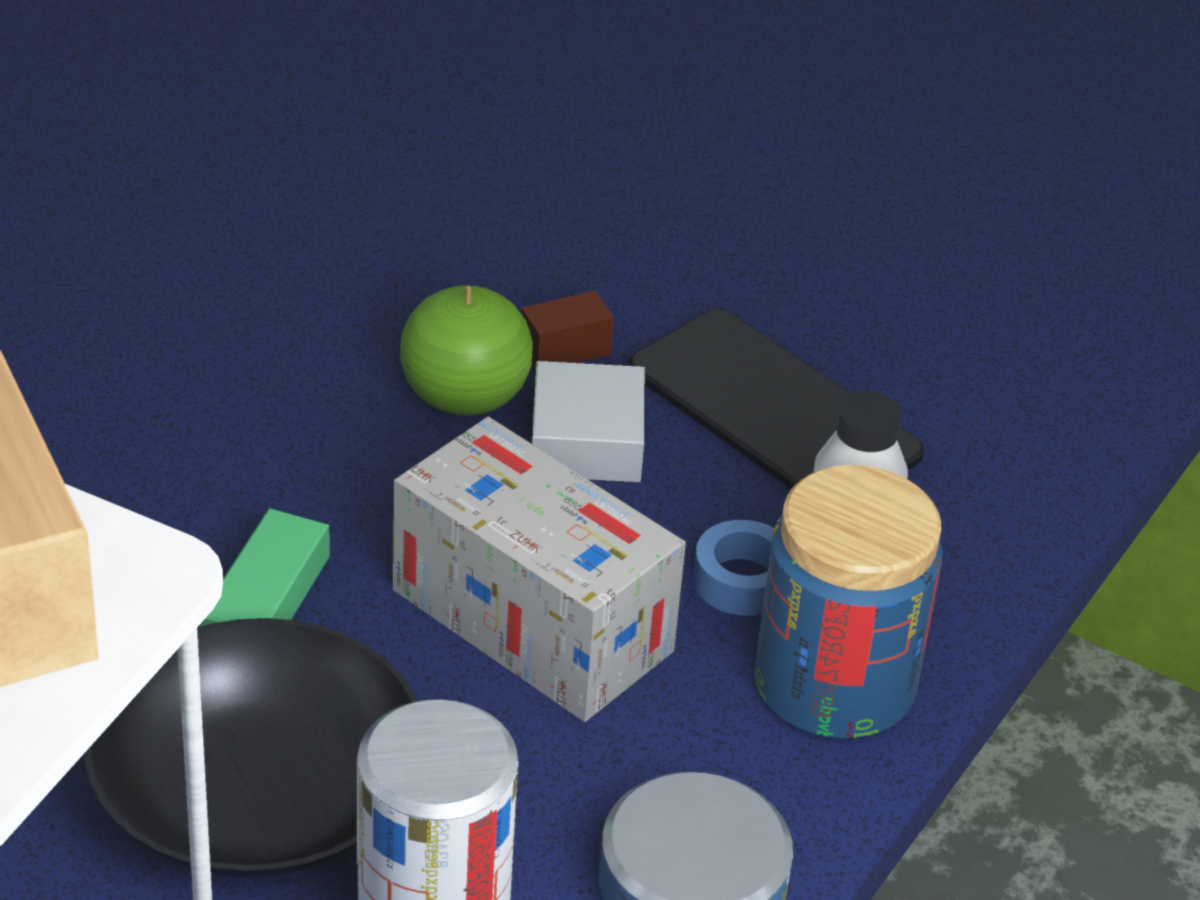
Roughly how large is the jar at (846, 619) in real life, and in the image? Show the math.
Actual span ≈ 13.1 cm
Opposite edges: (831, 736), (868, 466)
Span in pixels = √((868 − 831)² + (736 − 466)²) = 273 px
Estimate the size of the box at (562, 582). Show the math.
Actual span ≈ 15.6 cm
Opposite edges: (405, 473), (668, 655)
Span in pixels = √((668 − 405)² + (655 − 473)²) = 320 px
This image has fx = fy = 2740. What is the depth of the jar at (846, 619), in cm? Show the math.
Depth = focal length × actual span / span in pixels = 2740 × 13.1 / 273 = 131.5 cm
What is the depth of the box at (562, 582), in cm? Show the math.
Depth = focal length × actual span / span in pixels = 2740 × 15.6 / 320 = 133.6 cm
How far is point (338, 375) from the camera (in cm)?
149.4
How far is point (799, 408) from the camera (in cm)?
148.3
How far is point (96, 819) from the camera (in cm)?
125.0
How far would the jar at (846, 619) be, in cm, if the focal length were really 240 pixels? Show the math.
Depth = focal length × actual span / span in pixels = 240 × 13.1 / 273 = 11.5 cm
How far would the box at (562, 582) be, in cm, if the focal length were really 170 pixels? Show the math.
Depth = focal length × actual span / span in pixels = 170 × 15.6 / 320 = 8.3 cm
